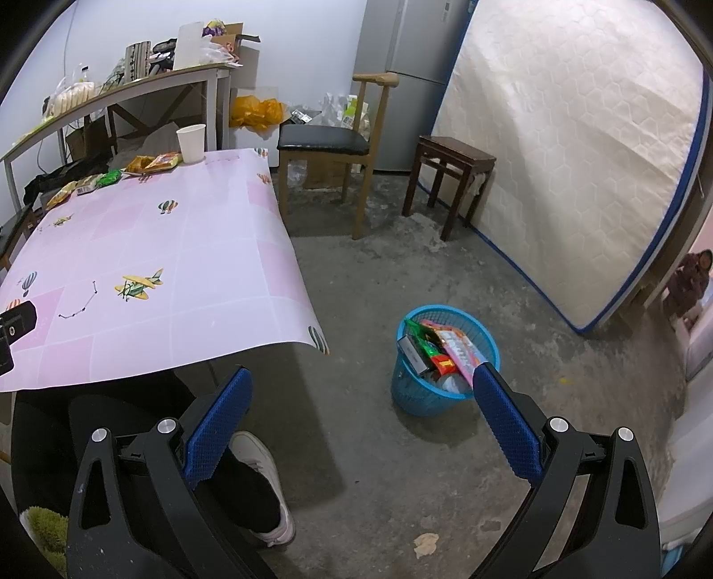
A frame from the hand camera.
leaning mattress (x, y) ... (571, 147)
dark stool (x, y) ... (460, 151)
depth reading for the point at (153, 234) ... 28 cm.
